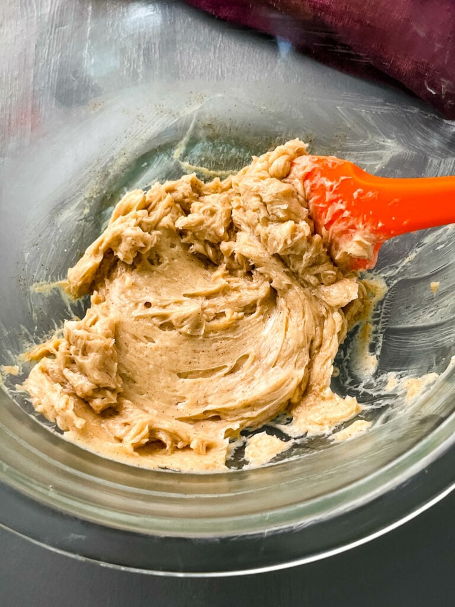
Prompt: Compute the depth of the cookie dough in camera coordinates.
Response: Around 32.4 cm

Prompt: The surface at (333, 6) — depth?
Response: Around 33.7 cm

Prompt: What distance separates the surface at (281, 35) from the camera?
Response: Around 35.6 cm

